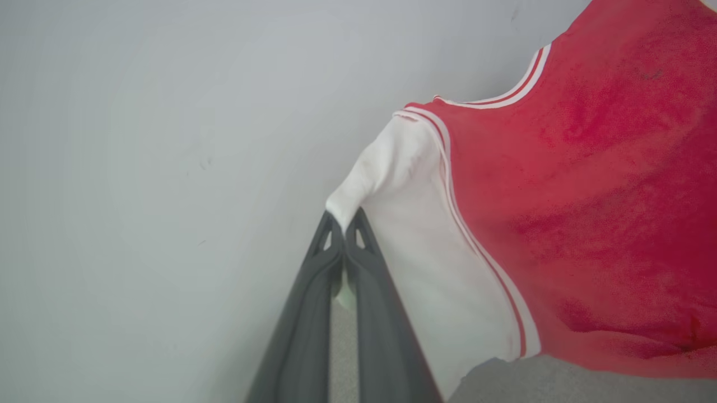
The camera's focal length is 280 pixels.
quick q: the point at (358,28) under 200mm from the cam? No.
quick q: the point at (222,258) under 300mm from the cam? No.
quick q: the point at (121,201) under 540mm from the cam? Yes.
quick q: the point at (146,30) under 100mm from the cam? No.
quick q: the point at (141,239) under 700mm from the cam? Yes.
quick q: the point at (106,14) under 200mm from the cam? No.
